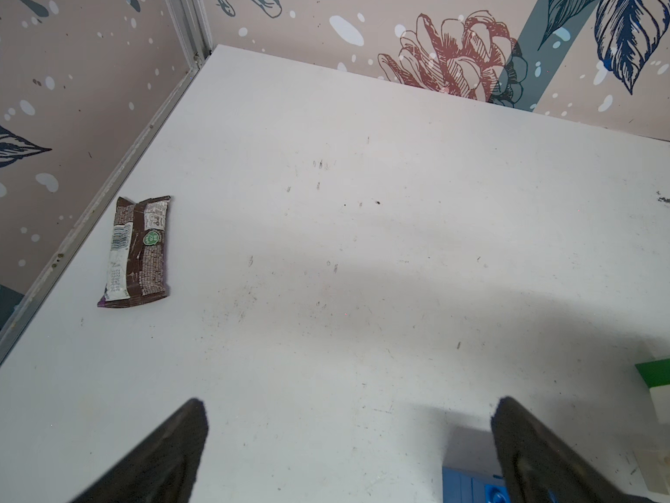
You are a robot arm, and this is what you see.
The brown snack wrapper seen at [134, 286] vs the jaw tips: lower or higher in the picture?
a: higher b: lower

a

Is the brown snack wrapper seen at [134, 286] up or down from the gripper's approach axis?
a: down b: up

a

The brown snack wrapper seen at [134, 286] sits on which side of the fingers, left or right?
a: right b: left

b

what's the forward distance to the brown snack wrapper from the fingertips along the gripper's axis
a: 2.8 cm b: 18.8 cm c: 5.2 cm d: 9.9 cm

b

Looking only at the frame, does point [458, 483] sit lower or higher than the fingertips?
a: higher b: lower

b

